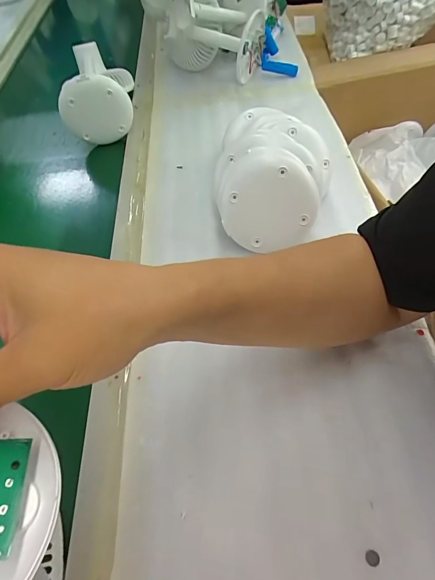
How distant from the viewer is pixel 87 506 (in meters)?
0.297

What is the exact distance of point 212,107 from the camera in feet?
2.048

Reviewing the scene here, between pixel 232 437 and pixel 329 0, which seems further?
pixel 329 0

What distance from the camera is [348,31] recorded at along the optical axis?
0.772 meters

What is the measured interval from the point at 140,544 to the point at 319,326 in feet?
0.695

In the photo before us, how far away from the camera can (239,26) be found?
589 mm

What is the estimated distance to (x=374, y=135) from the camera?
0.726 m

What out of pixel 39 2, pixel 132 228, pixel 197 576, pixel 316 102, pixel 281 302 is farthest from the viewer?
pixel 39 2

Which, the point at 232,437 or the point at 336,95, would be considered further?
the point at 336,95

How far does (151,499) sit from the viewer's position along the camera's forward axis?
0.287 m

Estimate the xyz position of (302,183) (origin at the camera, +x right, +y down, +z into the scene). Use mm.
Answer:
(92, -115, 384)

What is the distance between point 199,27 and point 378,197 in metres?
0.421

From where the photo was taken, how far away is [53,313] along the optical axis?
0.151 metres

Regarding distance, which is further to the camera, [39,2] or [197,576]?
[39,2]

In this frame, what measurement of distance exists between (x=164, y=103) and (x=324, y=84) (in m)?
0.309

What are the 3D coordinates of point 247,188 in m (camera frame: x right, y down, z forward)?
(0.033, -0.111, 0.385)

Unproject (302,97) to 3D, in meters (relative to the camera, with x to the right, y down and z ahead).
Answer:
(0.146, -0.330, 0.601)

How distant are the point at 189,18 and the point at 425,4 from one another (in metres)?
0.490

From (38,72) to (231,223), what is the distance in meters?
1.324

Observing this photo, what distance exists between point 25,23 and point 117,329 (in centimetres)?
148.4

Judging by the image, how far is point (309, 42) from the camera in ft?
2.846

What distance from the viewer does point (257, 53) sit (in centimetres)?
61.2

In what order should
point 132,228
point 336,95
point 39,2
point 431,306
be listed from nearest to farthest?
point 431,306 < point 132,228 < point 336,95 < point 39,2
